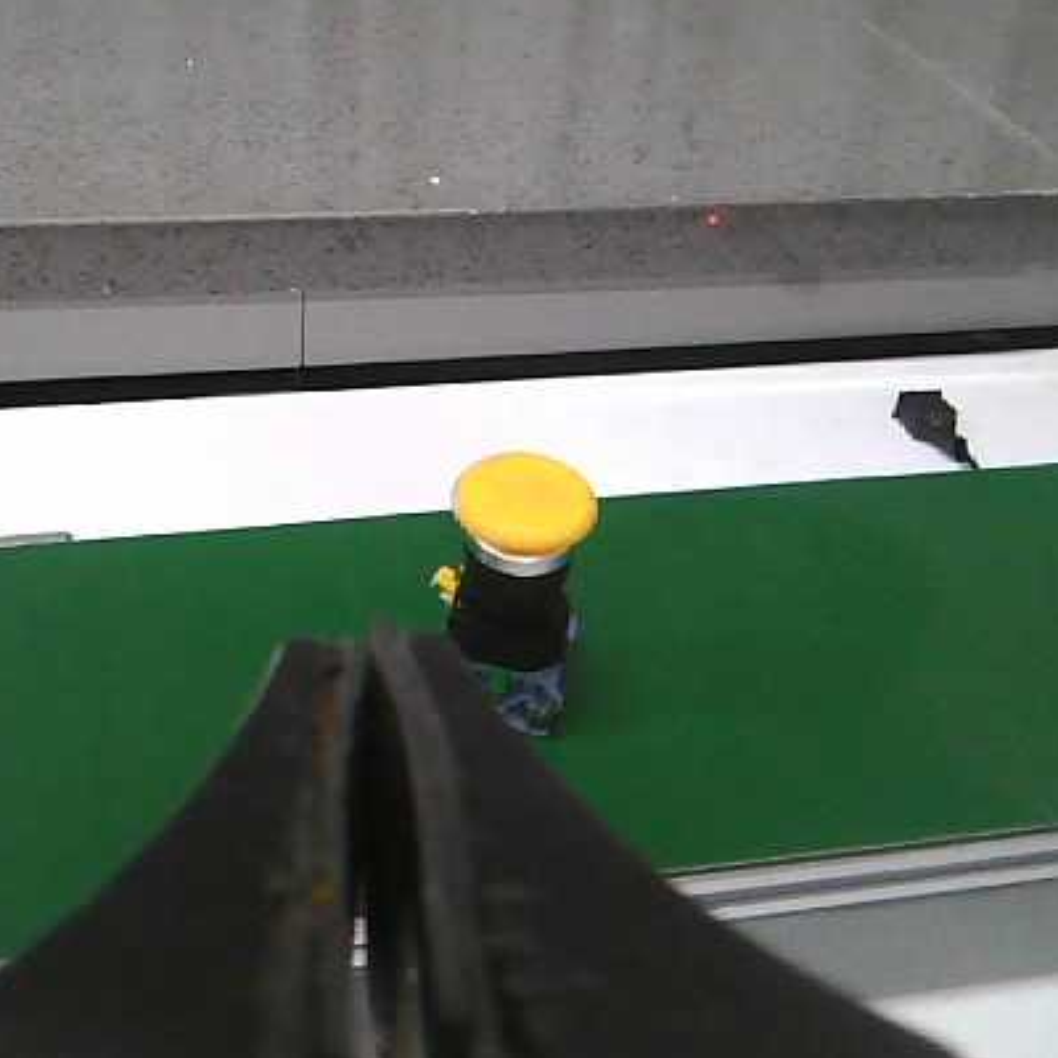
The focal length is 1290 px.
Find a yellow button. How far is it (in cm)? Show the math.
Location: (522, 501)
Edges: (453, 503), (596, 503)
Apparent span = 596 - 453 = 143 px
Physical span ≈ 3.6 cm
Distance = focal length * physical span / apparent span = 1290 * 3.6 / 143 = 32.5 cm
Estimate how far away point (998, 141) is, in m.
0.661
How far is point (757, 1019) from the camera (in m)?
0.062
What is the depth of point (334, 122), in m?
0.659
